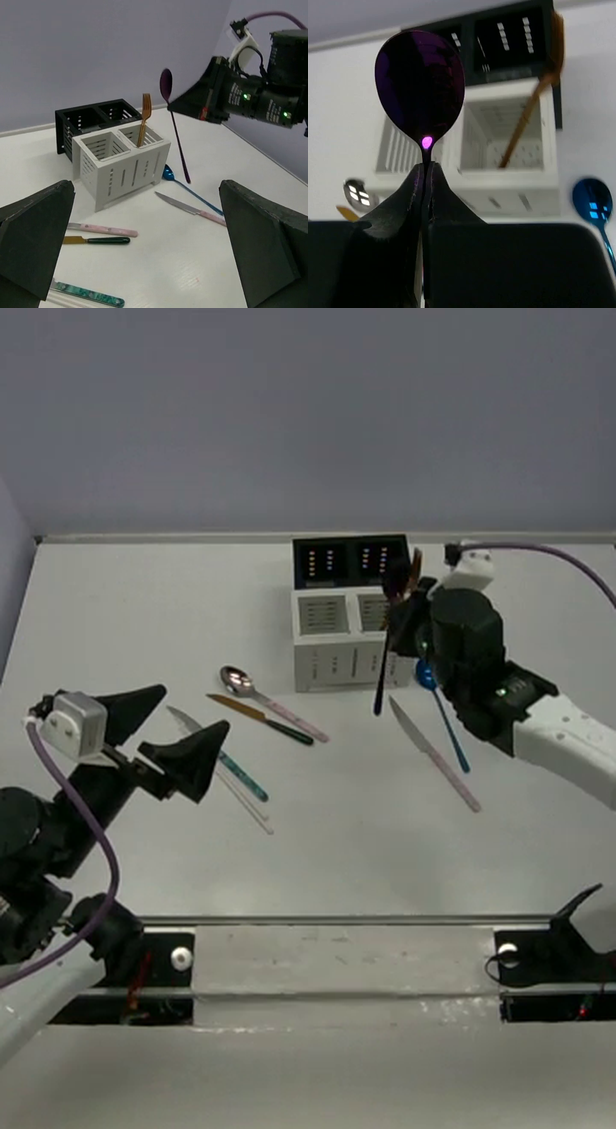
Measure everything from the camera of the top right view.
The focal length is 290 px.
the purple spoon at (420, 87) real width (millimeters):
38
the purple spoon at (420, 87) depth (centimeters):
12.2
